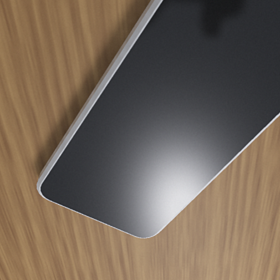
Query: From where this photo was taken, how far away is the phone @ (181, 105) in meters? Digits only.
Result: 0.151
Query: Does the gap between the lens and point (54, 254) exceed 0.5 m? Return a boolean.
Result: False
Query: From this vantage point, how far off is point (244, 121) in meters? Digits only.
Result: 0.157
